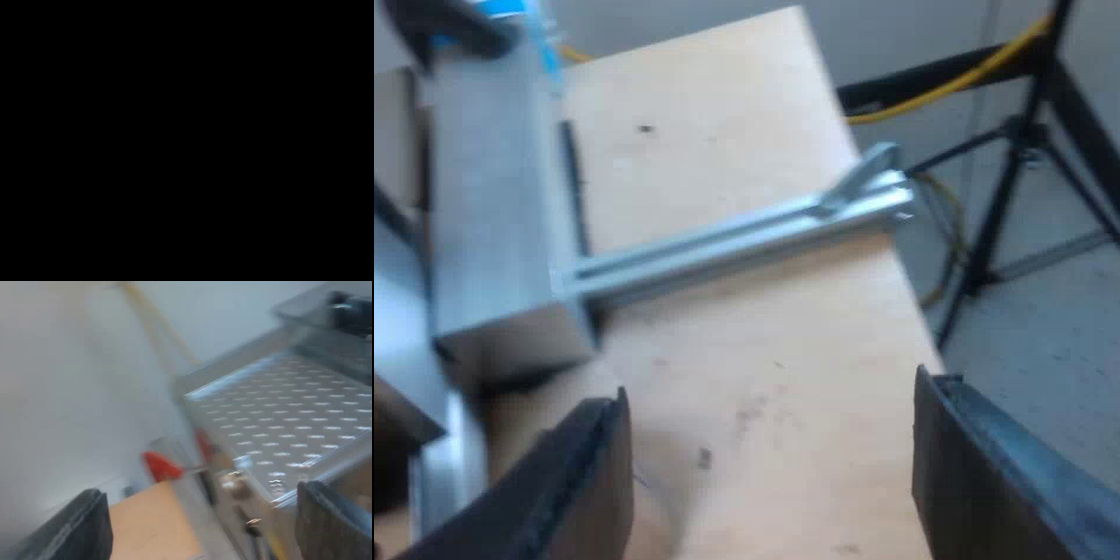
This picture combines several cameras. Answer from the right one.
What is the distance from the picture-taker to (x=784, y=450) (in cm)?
45.4

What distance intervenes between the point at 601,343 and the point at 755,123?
0.232 metres

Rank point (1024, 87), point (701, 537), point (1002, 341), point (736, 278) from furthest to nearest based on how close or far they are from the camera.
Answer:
point (1024, 87) > point (1002, 341) > point (736, 278) > point (701, 537)

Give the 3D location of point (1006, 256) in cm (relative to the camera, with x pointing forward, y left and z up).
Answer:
(140.1, -50.4, 4.6)

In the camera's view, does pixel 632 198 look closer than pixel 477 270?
No

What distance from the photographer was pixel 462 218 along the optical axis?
488mm

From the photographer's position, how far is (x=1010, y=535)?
0.087 meters

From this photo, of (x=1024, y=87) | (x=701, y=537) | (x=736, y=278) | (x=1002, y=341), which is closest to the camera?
(x=701, y=537)

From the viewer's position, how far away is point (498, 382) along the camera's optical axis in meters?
0.495

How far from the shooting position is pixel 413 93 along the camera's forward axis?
23.95 inches

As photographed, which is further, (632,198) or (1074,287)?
(1074,287)

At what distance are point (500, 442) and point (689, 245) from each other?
183mm

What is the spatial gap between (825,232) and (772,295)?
5.9 centimetres

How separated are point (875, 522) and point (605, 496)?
35.2 cm

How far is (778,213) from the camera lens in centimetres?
51.5

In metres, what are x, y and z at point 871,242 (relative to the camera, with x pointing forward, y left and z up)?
(0.529, -0.092, 0.028)

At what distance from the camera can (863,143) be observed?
1.600 m

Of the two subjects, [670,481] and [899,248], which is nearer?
[670,481]

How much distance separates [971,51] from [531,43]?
1.190 meters

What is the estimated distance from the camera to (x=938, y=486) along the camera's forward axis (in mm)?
113

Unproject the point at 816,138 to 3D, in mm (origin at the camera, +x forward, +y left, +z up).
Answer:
(594, -57, 116)

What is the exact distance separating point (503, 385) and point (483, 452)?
0.161ft

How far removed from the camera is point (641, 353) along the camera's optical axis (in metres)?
0.504
